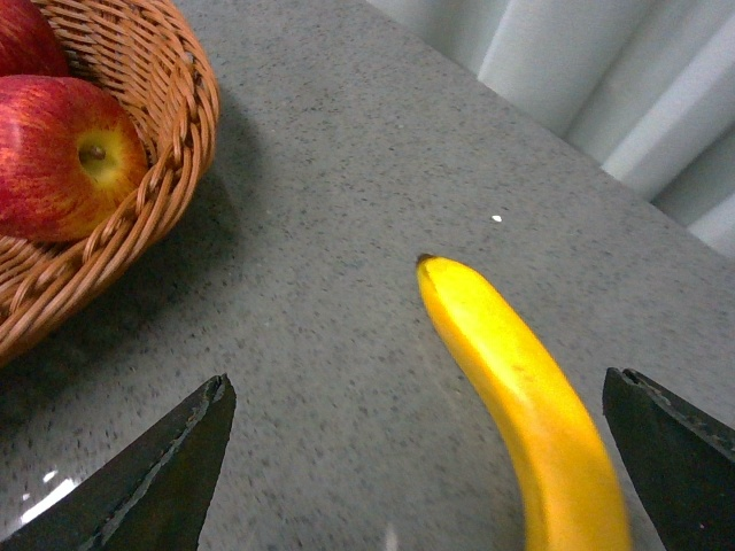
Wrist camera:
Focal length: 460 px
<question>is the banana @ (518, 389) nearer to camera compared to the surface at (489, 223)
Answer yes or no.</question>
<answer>yes</answer>
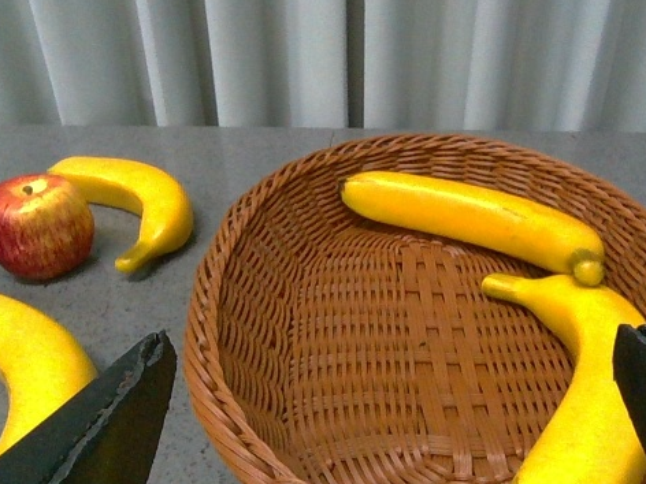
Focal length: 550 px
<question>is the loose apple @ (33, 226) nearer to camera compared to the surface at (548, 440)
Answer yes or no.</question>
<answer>no</answer>
